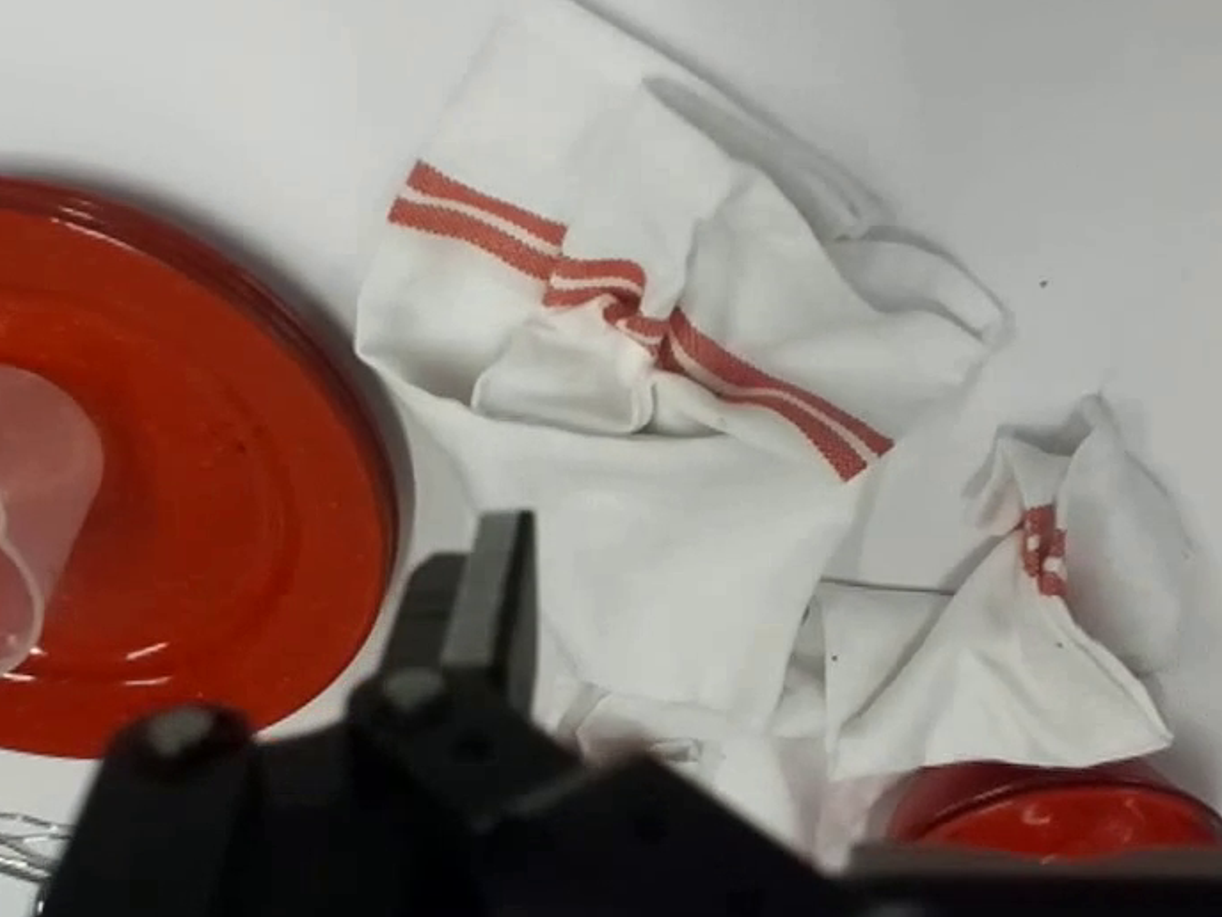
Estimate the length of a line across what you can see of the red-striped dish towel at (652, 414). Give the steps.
Real size ≈ 19.3 cm
Edge pixels: (377, 251), (846, 529)
Size in the image = √((846 − 377)² + (529 − 251)²) = 545 px
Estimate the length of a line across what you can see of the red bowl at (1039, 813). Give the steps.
Real size ≈ 13.4 cm
Edge pixels: (892, 811), (1214, 811)
Size in the image = 1214 − 892 = 322 px
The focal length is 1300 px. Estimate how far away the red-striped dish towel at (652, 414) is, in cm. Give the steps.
Depth = focal length × real size / size in the image = 1300 × 19.3 / 545 = 46.0 cm
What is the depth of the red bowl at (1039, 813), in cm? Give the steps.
Depth = focal length × real size / size in the image = 1300 × 13.4 / 322 = 54.1 cm
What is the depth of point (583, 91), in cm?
41.4
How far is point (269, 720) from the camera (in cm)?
53.5
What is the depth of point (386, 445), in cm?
48.8
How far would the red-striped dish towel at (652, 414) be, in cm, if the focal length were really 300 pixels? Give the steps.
Depth = focal length × real size / size in the image = 300 × 19.3 / 545 = 10.6 cm
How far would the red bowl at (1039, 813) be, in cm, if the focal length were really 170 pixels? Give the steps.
Depth = focal length × real size / size in the image = 170 × 13.4 / 322 = 7.1 cm
